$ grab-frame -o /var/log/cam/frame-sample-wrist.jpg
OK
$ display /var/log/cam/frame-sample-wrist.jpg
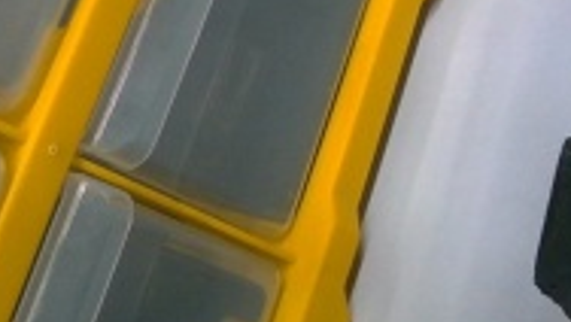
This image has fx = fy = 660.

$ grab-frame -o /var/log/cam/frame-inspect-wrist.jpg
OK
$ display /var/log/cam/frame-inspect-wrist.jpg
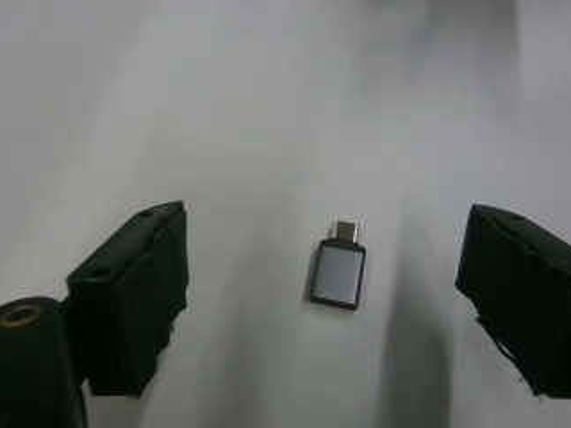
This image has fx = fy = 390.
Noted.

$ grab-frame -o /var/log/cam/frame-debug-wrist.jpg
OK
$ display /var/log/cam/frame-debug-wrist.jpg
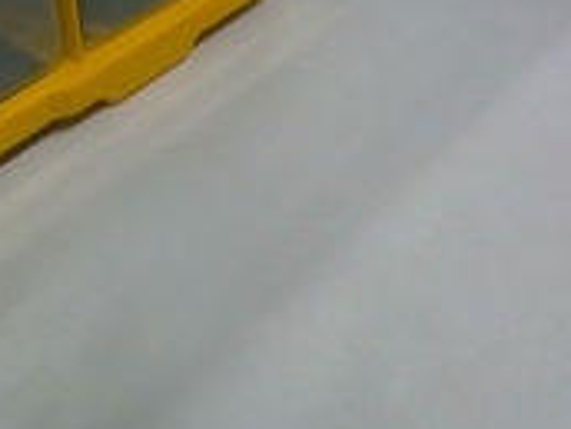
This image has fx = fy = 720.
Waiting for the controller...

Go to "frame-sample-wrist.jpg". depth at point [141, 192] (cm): 16.2
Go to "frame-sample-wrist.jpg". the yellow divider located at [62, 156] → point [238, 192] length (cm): 6.0
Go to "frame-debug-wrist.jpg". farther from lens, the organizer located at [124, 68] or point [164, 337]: organizer located at [124, 68]
